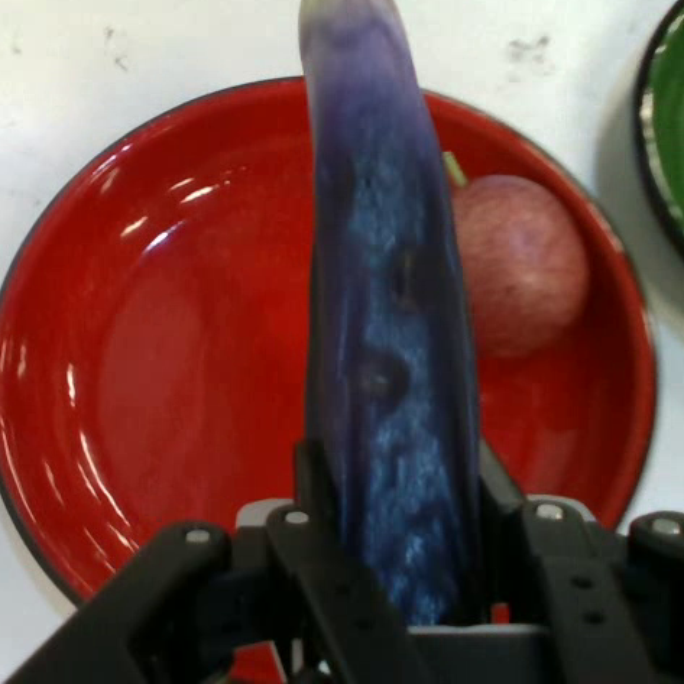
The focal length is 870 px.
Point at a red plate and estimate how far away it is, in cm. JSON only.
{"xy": [161, 366], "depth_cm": 35.4}
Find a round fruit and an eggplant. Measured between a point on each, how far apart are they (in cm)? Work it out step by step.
Round fruit: pixel (521, 266), depth ≈ 29.8 cm
Eggplant: pixel (391, 353), depth ≈ 15.6 cm
Offset across the image ≈ 7.4 cm
Depth offset = 29.8 − 15.6 = 14.2 cm
Straight-line distance = √(offset across the image² + depth offset²) = √(7.4² + 14.2²) = 16.0 cm
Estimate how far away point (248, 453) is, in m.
0.337
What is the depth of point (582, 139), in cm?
37.7
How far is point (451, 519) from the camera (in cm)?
14.9
